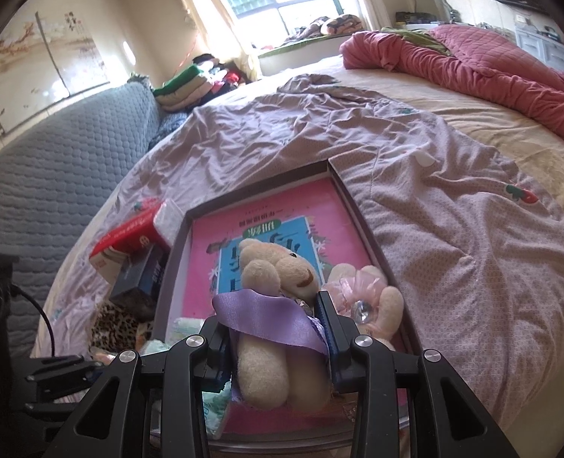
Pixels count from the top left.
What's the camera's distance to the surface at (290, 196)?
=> I'd say 12.2 in.
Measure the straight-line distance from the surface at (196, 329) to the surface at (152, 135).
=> approx 61.6 in
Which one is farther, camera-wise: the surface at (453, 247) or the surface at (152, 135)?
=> the surface at (152, 135)
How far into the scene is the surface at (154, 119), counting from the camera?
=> Approximately 54.2 in.
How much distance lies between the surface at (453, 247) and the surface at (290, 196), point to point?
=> They're about 8.3 in apart.
